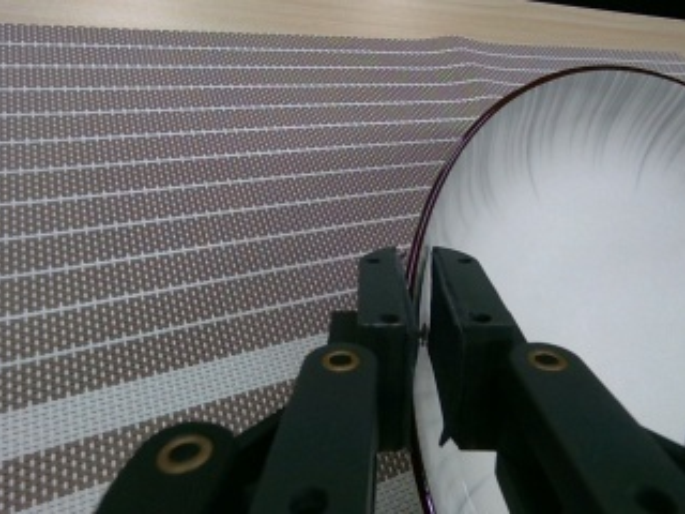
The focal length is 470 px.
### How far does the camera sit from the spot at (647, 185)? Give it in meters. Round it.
approximately 0.17 m

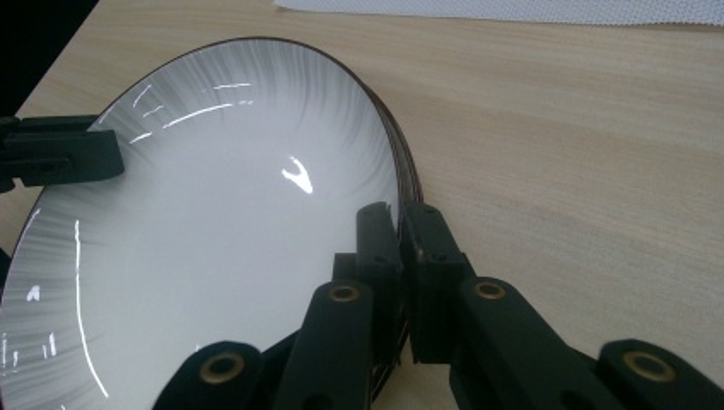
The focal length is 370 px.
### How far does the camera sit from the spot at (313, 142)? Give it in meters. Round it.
approximately 0.18 m

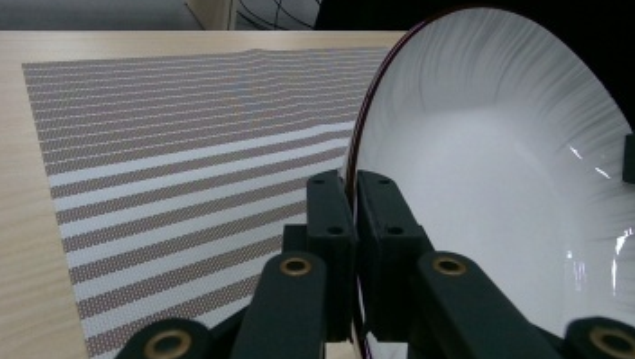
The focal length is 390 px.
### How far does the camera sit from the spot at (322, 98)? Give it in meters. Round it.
approximately 0.43 m

